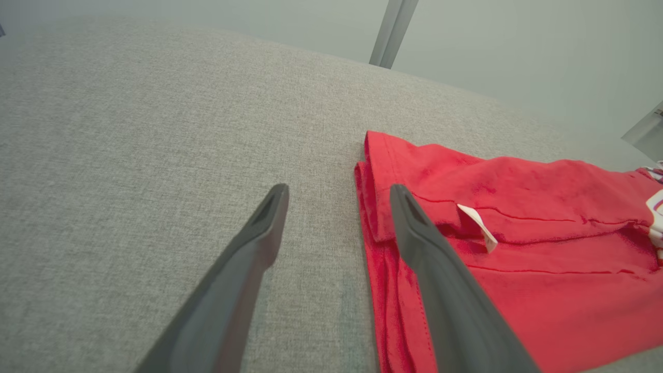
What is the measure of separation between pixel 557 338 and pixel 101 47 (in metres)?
0.448

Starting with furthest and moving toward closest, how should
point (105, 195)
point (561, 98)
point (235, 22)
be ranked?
point (561, 98) → point (235, 22) → point (105, 195)

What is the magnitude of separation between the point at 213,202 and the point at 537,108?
996mm

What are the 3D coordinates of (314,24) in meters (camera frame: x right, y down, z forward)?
(-0.041, -0.376, 0.611)

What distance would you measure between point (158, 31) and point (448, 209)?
37.7cm

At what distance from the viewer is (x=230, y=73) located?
255 mm

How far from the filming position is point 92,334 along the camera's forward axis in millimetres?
103

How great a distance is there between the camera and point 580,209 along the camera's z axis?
212 mm

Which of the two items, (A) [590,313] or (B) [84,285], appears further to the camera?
(A) [590,313]

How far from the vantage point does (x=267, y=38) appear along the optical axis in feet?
2.057

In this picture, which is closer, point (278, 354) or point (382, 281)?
point (278, 354)

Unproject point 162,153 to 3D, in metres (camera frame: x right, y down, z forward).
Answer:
(-0.115, -0.016, 0.169)

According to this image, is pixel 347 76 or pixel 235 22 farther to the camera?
pixel 235 22

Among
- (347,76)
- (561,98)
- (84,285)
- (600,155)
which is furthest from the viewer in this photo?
(561,98)

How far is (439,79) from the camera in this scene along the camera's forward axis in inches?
28.66

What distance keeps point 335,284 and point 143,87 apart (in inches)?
8.92

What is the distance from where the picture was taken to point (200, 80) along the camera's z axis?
0.772 ft

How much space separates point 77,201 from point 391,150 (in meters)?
0.201

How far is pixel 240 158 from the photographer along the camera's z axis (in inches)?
7.09

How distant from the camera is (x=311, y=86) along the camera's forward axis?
0.272 meters

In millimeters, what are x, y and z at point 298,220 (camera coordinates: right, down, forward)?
(-21, 28, 159)

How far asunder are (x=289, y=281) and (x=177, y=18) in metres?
0.717

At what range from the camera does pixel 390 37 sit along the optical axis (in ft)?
2.131
